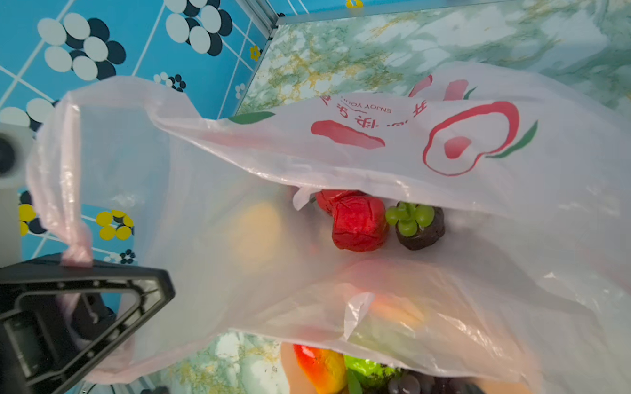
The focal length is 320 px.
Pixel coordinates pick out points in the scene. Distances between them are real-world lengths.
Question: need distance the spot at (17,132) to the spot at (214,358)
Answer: I get 40.6 centimeters.

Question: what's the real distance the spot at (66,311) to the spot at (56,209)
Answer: Straight line: 5.1 centimeters.

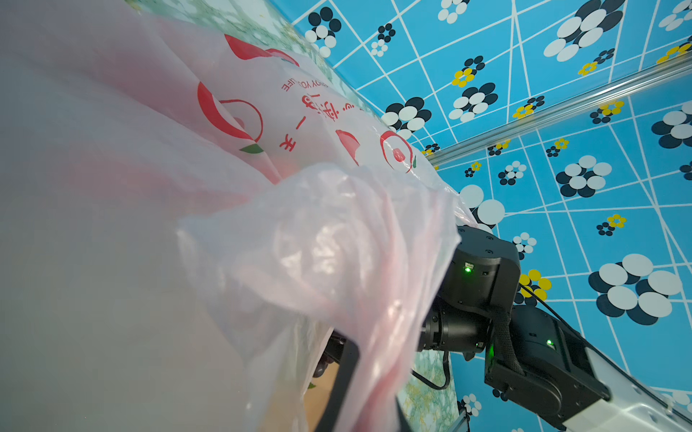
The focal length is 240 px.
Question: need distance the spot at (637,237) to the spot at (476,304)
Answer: I get 62.0 centimeters.

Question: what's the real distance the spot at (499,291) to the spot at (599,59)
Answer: Straight line: 69.3 centimeters.

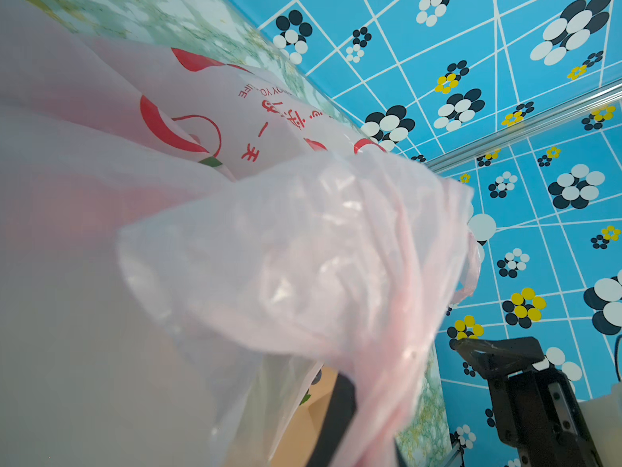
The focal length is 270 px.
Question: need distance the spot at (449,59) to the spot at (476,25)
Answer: I get 7.4 centimeters.

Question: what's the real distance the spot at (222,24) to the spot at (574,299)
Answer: Straight line: 87.0 centimeters.

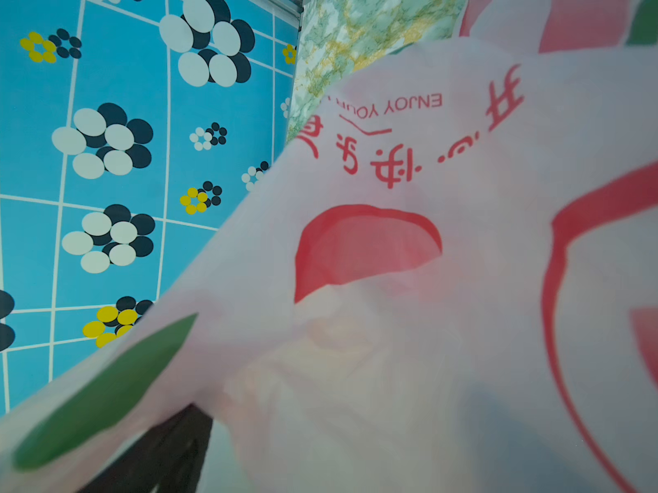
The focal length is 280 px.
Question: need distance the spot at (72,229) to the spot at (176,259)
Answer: I get 14.9 centimeters.

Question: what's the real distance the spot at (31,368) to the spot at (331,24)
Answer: Straight line: 66.5 centimeters.

